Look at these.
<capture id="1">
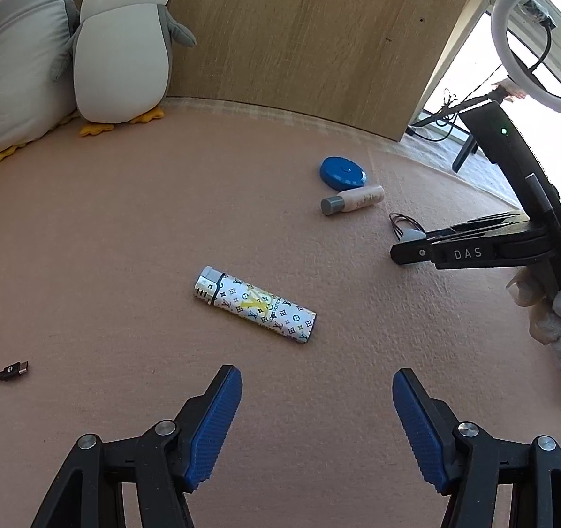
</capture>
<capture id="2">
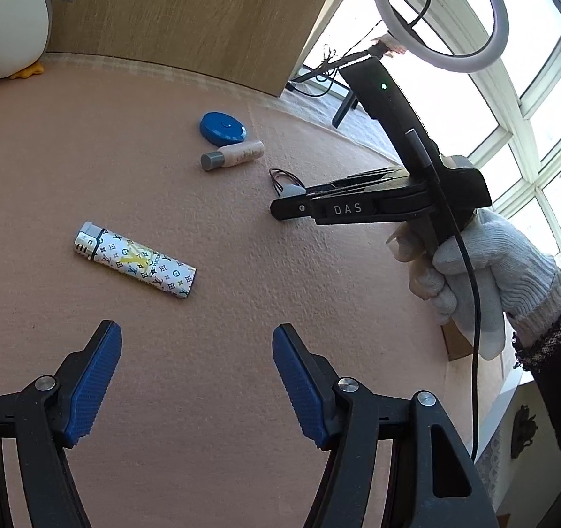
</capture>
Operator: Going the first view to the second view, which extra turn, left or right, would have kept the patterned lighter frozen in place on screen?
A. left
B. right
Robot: A.
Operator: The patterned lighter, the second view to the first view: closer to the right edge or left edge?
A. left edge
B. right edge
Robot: B.
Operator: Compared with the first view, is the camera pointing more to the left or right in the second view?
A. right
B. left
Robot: A.
